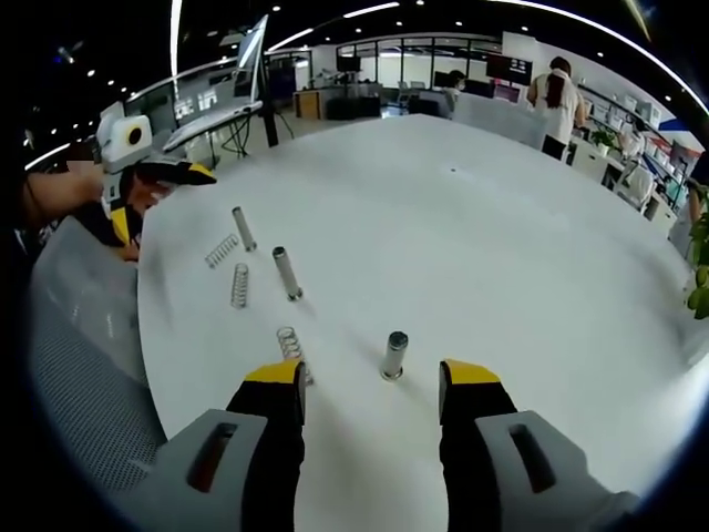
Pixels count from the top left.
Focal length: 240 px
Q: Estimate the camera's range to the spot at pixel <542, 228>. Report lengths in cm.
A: The camera is 29.7 cm from the spot at pixel <542, 228>.
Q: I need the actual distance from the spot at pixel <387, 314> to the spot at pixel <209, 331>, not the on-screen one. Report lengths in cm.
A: Looks like 17.4 cm.
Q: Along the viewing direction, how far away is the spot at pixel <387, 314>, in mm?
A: 204 mm or so.
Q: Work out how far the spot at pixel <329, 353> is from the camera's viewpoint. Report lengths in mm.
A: Somewhere near 178 mm.
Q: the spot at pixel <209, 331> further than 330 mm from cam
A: no
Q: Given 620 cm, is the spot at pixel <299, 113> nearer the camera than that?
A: yes
